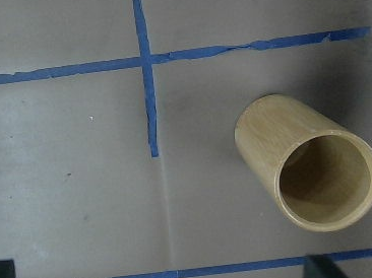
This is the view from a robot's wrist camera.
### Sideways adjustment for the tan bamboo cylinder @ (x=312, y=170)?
right: 16.8 cm

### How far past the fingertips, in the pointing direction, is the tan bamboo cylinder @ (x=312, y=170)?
28.4 cm

